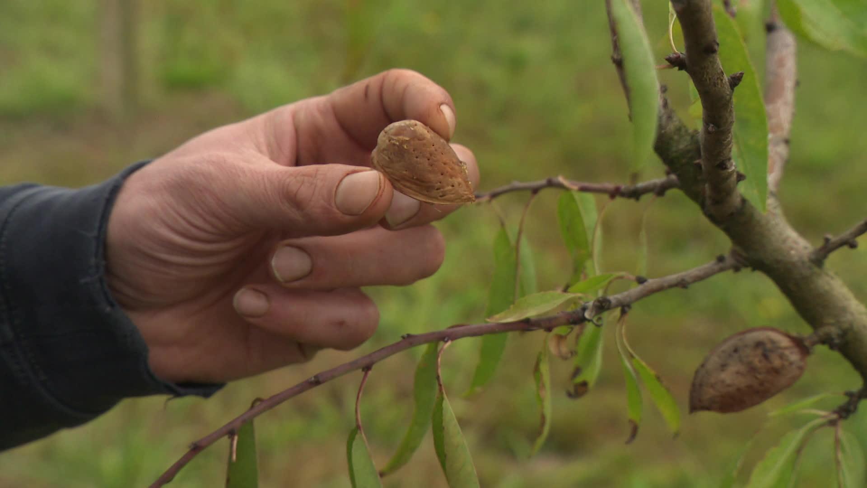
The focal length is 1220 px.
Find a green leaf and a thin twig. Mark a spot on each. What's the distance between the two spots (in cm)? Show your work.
Green leaf: pixel (745, 111), depth ≈ 33.5 cm
Thin twig: pixel (454, 333), depth ≈ 36.2 cm
Gap across the image ≈ 10.1 cm
Depth gap = 36.2 − 33.5 = 2.7 cm
Total distance = √(gap across the image² + depth gap²) = √(10.1² + 2.7²) = 10.5 cm
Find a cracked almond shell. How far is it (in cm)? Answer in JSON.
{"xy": [748, 370], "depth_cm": 37.6}
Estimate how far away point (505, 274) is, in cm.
43.4
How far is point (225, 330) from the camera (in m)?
0.511
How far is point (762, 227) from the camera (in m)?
0.375
